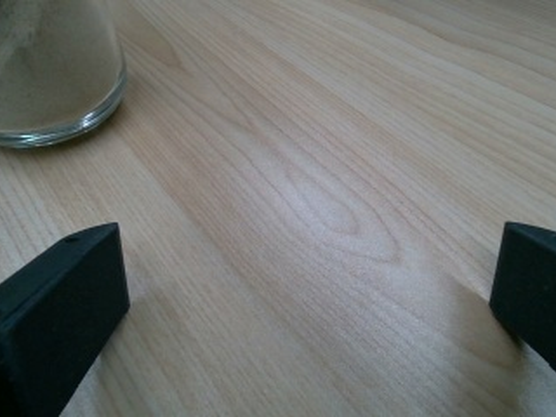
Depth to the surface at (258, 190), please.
15.9 cm
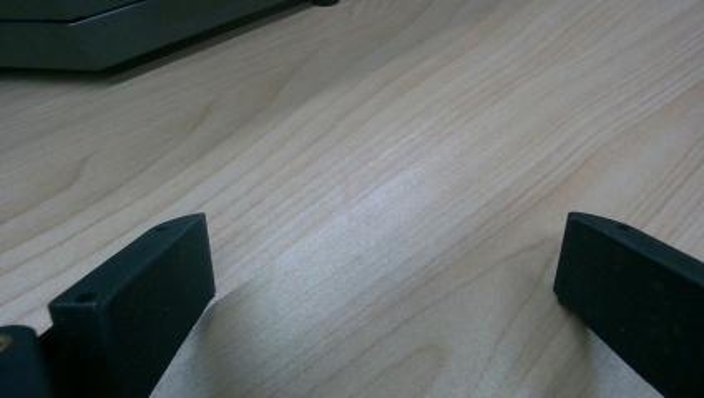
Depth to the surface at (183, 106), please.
13.7 cm
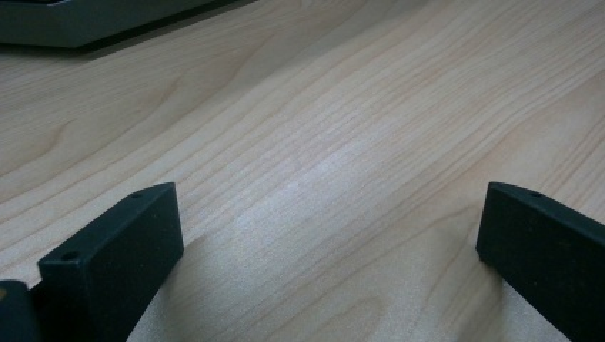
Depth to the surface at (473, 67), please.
14.1 cm
